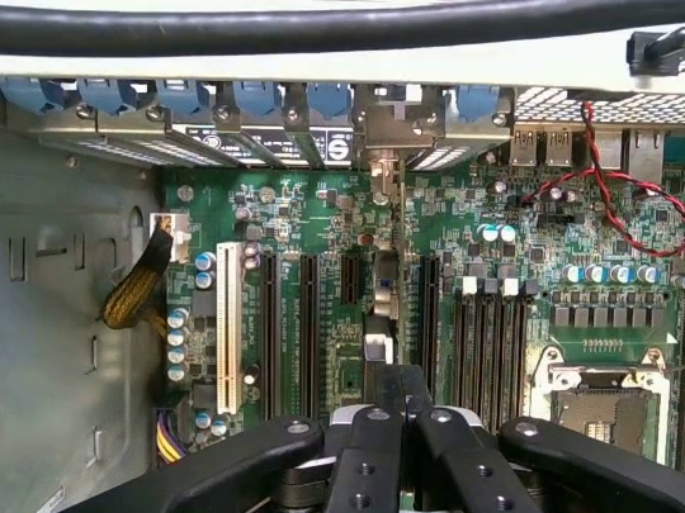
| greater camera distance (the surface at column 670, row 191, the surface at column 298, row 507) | the surface at column 670, row 191 |
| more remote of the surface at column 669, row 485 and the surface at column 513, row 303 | the surface at column 513, row 303 |
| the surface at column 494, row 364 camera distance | 0.260m |
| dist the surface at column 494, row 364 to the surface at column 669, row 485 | 0.180m |
